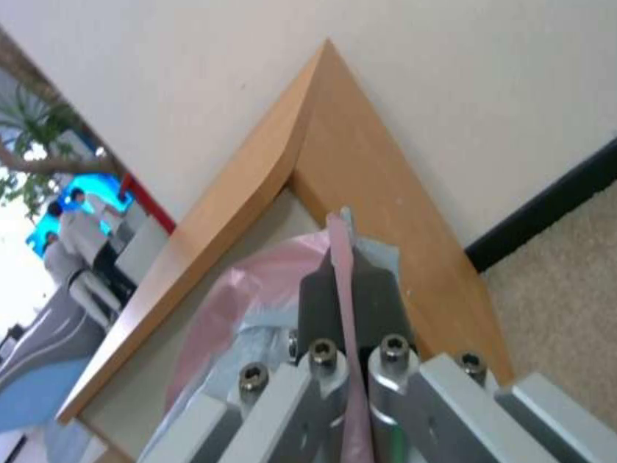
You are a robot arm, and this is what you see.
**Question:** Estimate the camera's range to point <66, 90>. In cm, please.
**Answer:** Looks like 67.0 centimetres.

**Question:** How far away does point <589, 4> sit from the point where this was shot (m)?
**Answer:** Depth: 0.529 metres.

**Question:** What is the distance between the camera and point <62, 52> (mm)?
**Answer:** Roughly 639 millimetres.

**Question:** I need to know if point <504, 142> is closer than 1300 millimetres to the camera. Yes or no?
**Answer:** Yes

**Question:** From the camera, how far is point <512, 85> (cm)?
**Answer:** I'd estimate 58.7 centimetres.

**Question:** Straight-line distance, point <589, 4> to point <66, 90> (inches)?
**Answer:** About 35.1 inches, straight-line.

